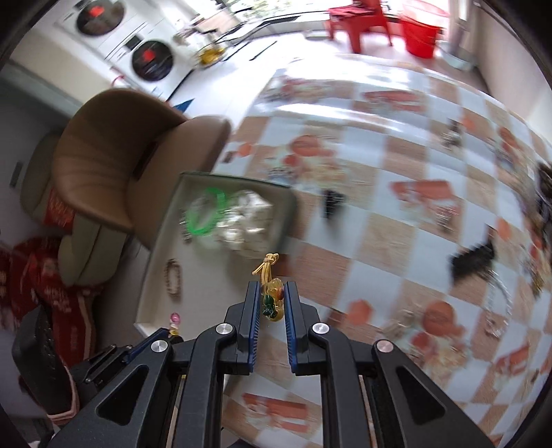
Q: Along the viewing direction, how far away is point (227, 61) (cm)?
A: 149.7 cm
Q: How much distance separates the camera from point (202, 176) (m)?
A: 0.321 m
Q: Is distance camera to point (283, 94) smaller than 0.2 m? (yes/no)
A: no
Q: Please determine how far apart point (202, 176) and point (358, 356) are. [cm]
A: 32.5 cm
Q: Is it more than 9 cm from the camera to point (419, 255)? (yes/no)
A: yes
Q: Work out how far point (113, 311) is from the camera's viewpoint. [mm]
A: 1241 mm
